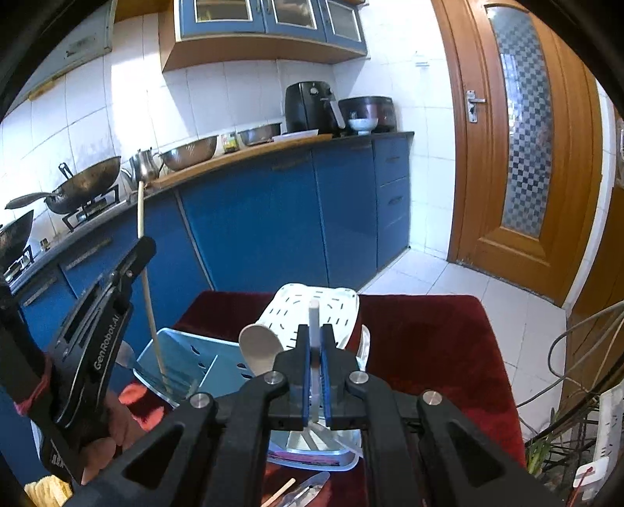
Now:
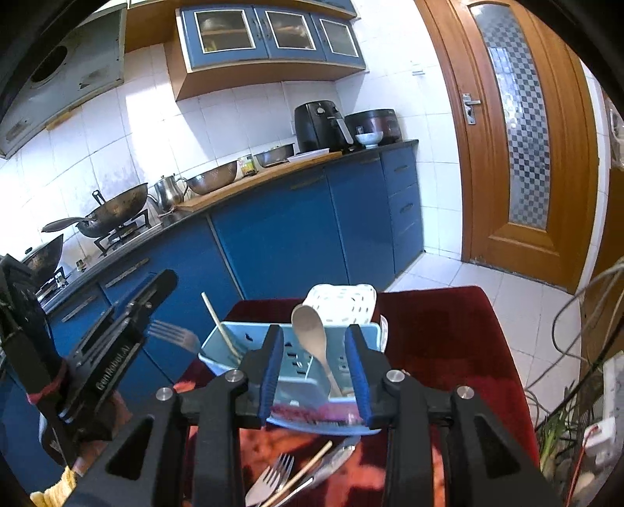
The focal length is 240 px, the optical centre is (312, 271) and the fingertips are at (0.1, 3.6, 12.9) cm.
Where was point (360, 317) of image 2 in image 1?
[339, 330]
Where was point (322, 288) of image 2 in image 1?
[293, 288]
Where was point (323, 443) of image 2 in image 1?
[285, 479]
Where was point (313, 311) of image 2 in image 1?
[269, 328]
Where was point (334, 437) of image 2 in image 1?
[298, 472]
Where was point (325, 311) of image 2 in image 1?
[294, 318]
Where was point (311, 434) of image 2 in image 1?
[271, 465]
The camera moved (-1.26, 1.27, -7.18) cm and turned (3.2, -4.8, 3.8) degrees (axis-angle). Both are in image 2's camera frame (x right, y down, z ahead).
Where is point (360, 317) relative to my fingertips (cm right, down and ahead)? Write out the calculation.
Same point in image 1: (339, 330)
Lens distortion: small
Corrected for the turn = (339, 330) rotated by (-3.2, 4.8, -3.8) degrees = (365, 343)
Disparity in y = 343 - 317 = 26 px
Pixels from centre = 343 - 271 = 72 px
Depth = (focal length · move down - pixels from centre · move ahead) / disparity = (240 · 1.27 - 72 · (-7.18)) / 26 = (304.8 - (-516.96)) / 26 = 821.76 / 26 = 31.6 cm
Right of the camera ≈ 6.5 cm
Down from the camera ≈ 6.2 cm
Offset = (right, down, depth) - fingertips = (6.5, 6.2, 31.6) - (0.1, 3.6, 12.9) = (6.4, 2.6, 18.7) cm
Between the fingers? no
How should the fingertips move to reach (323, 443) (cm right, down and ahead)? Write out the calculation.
Same point in image 1: (285, 479)
Lens distortion: too large to triangulate
Depth ≈ 24.2 cm
Right of the camera ≈ 1.3 cm
Down from the camera ≈ 21.3 cm
Offset = (right, down, depth) - fingertips = (1.3, 21.3, 24.2) - (0.1, 3.6, 12.9) = (1.2, 17.7, 11.3) cm
Between the fingers? no
